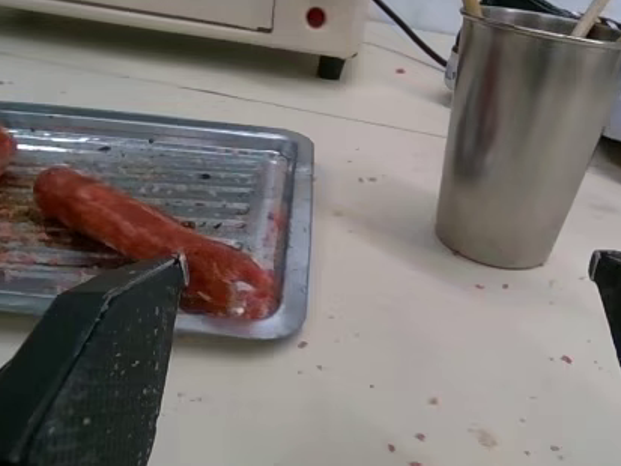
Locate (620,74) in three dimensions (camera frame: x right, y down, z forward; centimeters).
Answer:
(10.9, -5.6, 20.1)

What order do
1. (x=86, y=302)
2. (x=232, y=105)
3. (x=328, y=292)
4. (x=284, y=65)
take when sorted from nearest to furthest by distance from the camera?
1. (x=86, y=302)
2. (x=328, y=292)
3. (x=232, y=105)
4. (x=284, y=65)

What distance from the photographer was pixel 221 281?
0.18m

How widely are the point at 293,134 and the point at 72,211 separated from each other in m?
0.13

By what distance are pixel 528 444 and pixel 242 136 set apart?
0.661 feet

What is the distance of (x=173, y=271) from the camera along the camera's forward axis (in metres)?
0.10

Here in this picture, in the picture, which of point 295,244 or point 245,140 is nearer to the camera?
point 295,244

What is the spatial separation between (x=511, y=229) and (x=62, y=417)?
19.7 cm

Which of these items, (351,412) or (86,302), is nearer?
(86,302)

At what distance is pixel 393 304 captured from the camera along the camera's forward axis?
21.2 cm

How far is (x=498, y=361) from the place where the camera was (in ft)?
0.61

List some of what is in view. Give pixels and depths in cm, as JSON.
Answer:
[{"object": "cup", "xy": [531, 137], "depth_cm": 20.7}]

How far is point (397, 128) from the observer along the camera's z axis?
372 mm

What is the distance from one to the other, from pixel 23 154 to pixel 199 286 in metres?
0.14

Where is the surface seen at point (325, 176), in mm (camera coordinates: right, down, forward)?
(8, -29, 304)

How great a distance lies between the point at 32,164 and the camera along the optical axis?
0.859 feet

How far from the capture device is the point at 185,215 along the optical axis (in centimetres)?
24.0

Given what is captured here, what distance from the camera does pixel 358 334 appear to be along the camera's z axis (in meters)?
0.19
